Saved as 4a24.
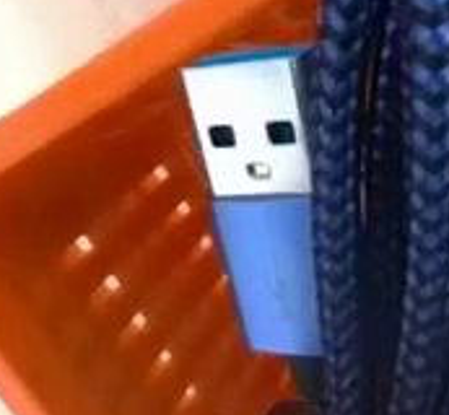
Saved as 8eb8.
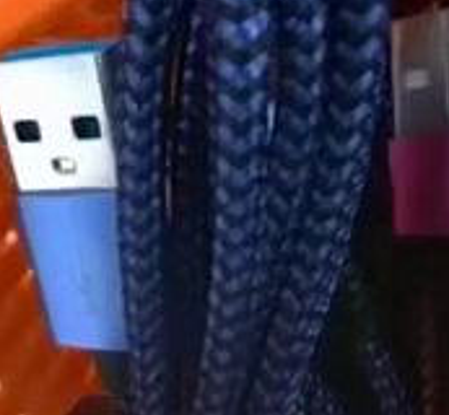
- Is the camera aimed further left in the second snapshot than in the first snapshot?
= no
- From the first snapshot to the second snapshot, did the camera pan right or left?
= right
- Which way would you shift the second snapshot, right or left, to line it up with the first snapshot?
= right
